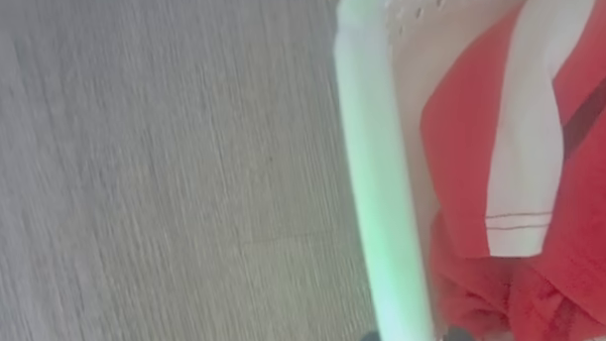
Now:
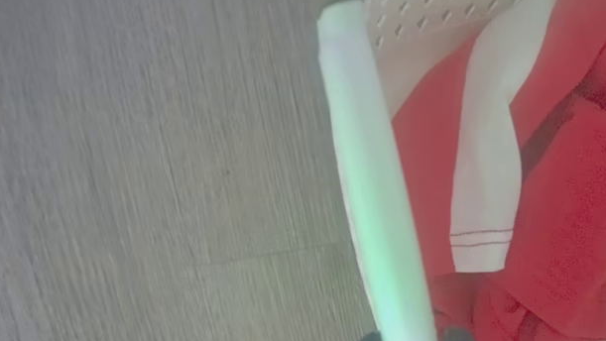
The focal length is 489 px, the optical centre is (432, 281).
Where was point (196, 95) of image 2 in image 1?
[244, 89]
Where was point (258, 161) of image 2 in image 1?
[297, 148]
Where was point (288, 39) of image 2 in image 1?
[326, 38]
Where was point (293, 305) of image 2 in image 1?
[326, 282]
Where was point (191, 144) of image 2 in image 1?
[239, 133]
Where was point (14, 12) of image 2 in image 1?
[88, 16]
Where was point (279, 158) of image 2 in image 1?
[316, 146]
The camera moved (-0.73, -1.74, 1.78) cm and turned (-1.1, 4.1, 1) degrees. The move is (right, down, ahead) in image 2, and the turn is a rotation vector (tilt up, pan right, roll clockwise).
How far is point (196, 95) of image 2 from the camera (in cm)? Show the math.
Same point in image 1: (244, 89)
Lens distortion: small
With the camera's turn undone = (244, 89) rotated by (1.1, -4.1, -1) degrees = (197, 76)
Parallax in y = 76 - 95 = -19 px
Pixels from centre = 76 - 281 = -205 px
Depth = (focal length * move down - pixels from centre * move ahead) / parallax = (489 * (-1.74) - (-205) * 1.78) / (-19) = (-850.86 - (-364.9)) / (-19) = -485.96 / (-19) = 25.6 cm
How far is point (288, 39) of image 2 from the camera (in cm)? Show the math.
Same point in image 1: (326, 38)
Lens distortion: small
With the camera's turn undone = (326, 38) rotated by (1.1, -4.1, -1) degrees = (283, 24)
Parallax in y = 24 - 39 = -15 px
Pixels from centre = 24 - 281 = -257 px
Depth = (focal length * move down - pixels from centre * move ahead) / parallax = (489 * (-1.74) - (-257) * 1.78) / (-15) = (-850.86 - (-457.46)) / (-15) = -393.4 / (-15) = 26.2 cm
